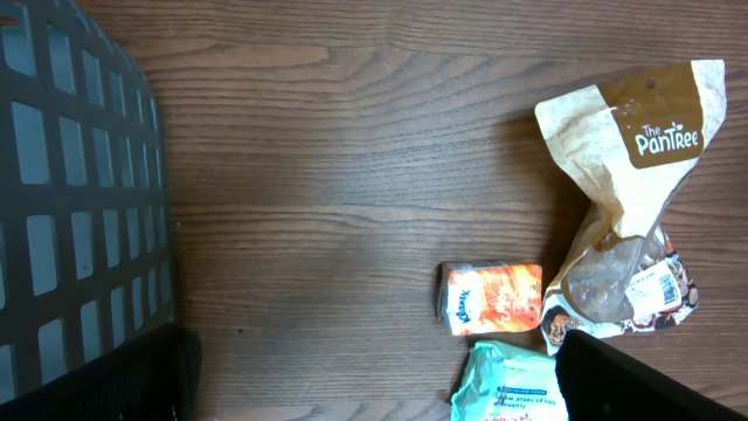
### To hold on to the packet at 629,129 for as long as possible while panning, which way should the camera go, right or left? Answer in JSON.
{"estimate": "right"}

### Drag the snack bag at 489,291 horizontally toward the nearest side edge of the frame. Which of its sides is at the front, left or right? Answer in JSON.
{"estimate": "right"}

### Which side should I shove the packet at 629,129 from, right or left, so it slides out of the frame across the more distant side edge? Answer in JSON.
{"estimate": "right"}

